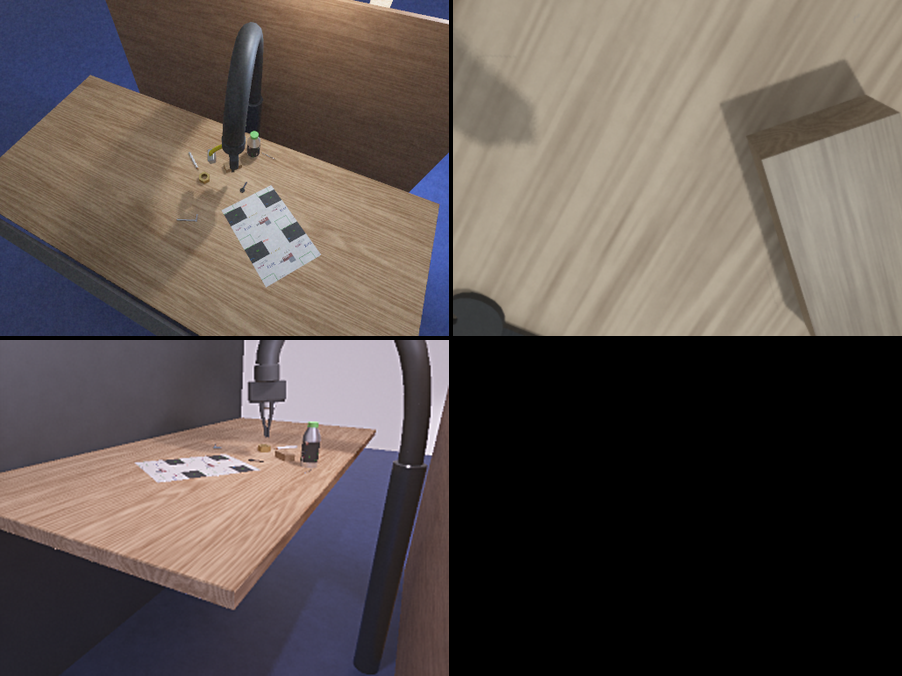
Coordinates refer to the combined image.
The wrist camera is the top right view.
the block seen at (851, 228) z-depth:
14 centimetres
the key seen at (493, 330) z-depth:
16 centimetres
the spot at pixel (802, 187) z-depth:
13 centimetres
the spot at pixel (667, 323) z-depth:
17 centimetres
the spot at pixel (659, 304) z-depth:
16 centimetres
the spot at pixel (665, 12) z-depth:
14 centimetres
